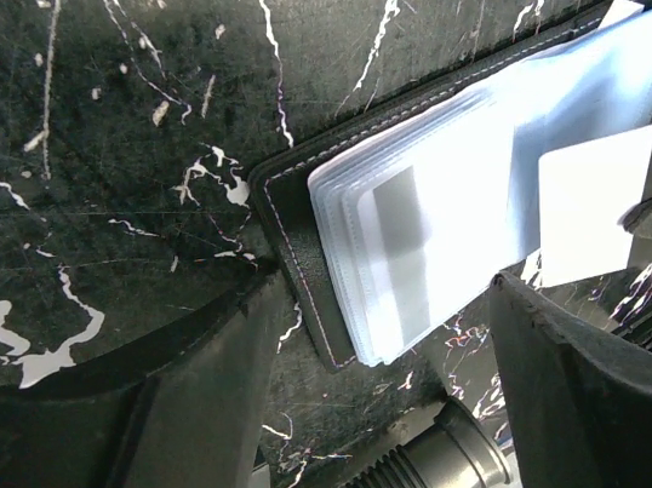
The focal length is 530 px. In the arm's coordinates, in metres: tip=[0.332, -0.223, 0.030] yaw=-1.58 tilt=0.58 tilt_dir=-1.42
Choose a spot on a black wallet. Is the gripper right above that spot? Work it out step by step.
Black wallet: pixel (280, 197)
Spot straight below the gripper: (377, 272)
Error right in the picture ≈ -0.021 m
Error up in the picture ≈ 0.032 m
Picture right, in the arm's axes = (cos(yaw), sin(yaw)) = (cos(-1.58), sin(-1.58)) = (-0.009, -1.000)
Picture up, in the arm's axes = (-sin(yaw), cos(yaw)) = (1.000, -0.009)
Move = error right × picture right + error up × picture up = -0.021 × (-0.009, -1.000) + 0.032 × (1.000, -0.009) = (0.032, 0.021) m
Goal = tip + move = (0.332, -0.223) + (0.032, 0.021) = (0.364, -0.202) m
Length of the move = √(0.032² + 0.021²) = 0.038 m
Lined up (within 0.02 m)? 0.038 ≥ 0.02, so no
